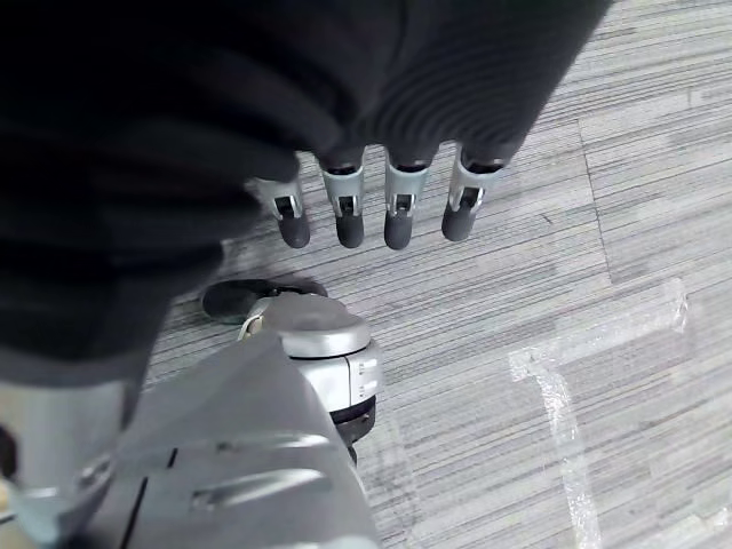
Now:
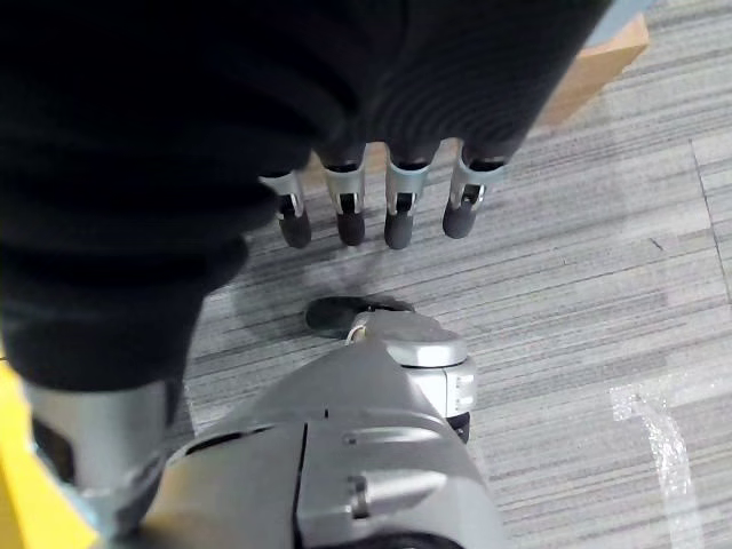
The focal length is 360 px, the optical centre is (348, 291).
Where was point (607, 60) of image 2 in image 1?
hidden
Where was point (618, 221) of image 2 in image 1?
[514, 197]
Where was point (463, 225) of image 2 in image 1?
on the gripper
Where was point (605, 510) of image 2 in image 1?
[507, 462]
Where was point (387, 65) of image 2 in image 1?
on the gripper
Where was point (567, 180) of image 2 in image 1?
hidden
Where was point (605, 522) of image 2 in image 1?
[507, 472]
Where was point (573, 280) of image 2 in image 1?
[475, 255]
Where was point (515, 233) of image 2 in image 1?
[422, 210]
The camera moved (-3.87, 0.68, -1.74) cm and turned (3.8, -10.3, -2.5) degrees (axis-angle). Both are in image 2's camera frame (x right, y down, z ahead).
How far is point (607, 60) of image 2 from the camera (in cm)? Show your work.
Match in image 1: hidden, so can't triangulate
Depth: about 39.2 cm
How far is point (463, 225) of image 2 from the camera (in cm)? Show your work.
Match in image 1: it moves with the camera, so can't triangulate
Depth: about 22.8 cm
